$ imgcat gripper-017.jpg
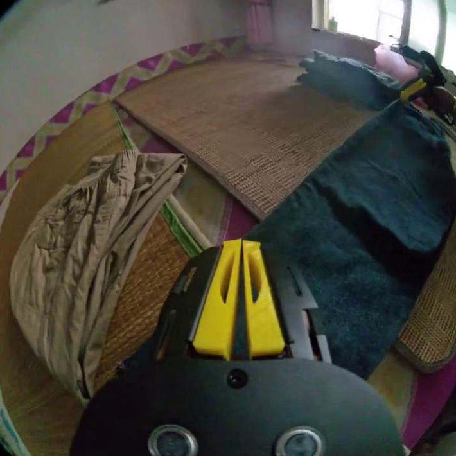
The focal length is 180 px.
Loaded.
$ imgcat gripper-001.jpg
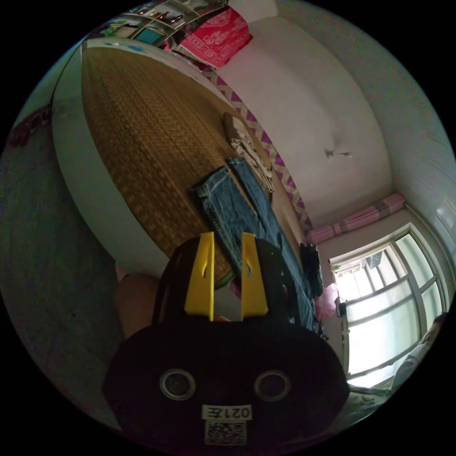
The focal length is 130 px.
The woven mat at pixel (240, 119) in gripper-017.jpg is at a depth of 48.8 cm.
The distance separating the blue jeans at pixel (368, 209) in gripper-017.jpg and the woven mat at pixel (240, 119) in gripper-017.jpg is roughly 42.7 cm.
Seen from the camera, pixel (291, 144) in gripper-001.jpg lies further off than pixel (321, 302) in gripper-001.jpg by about 51.4 cm.
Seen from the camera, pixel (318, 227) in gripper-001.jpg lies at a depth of 241.7 cm.
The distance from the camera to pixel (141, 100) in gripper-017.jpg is 82.7 cm.
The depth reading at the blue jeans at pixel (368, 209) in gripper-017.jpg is 25.4 cm.
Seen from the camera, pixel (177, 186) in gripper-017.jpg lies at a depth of 38.0 cm.
